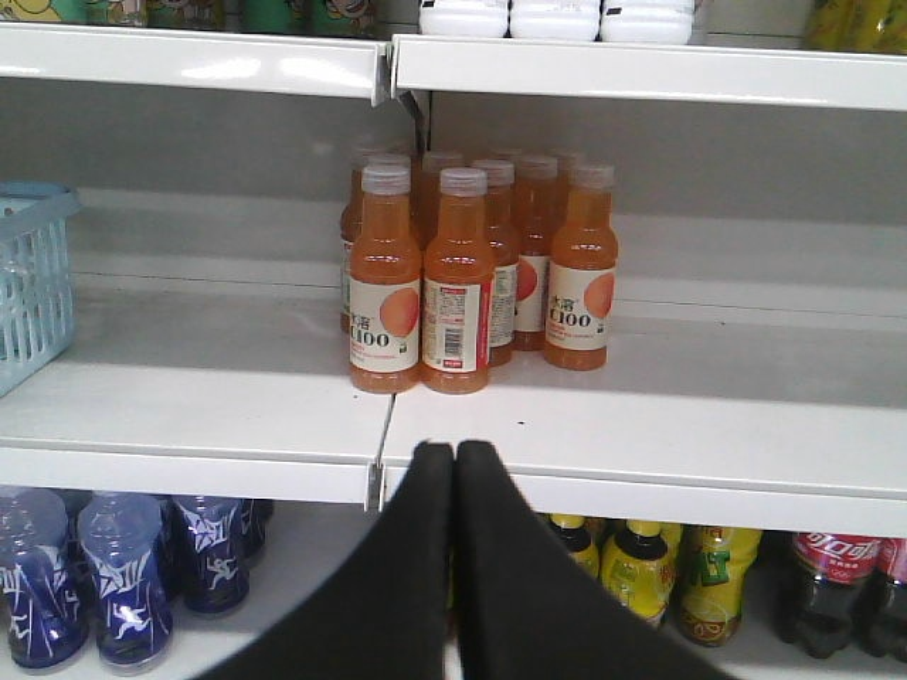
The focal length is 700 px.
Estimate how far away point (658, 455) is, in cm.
55.5
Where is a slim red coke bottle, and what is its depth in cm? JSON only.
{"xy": [829, 567], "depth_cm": 70.5}
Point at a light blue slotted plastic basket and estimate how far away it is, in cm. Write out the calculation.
Position in the image: (36, 289)
Opposite edges: (40, 183), (40, 367)
Size in the image = 367 − 183 = 184 px
Physical size ≈ 17.3 cm
Distance from the camera = focal length × physical size / size in the image = 700 × 17.3 / 184 = 65.8 cm
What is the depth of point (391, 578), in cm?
7.6
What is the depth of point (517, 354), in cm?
72.2
